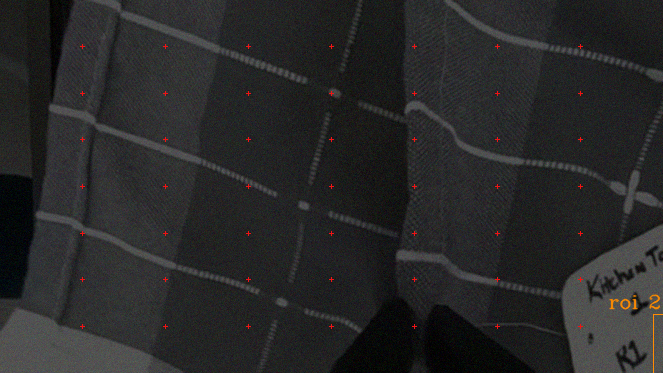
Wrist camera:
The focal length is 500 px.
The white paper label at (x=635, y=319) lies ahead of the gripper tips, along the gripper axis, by 0.033 m.
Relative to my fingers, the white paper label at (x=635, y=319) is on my right.
